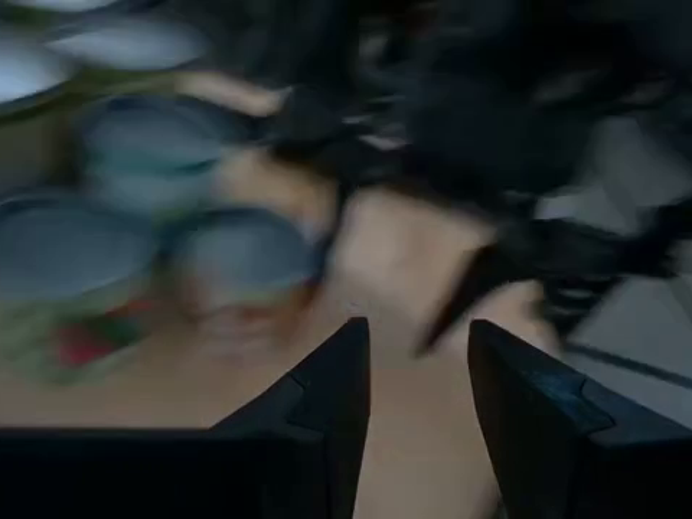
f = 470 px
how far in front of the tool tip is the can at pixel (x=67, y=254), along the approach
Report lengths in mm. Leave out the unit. 75
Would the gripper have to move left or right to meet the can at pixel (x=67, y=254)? left
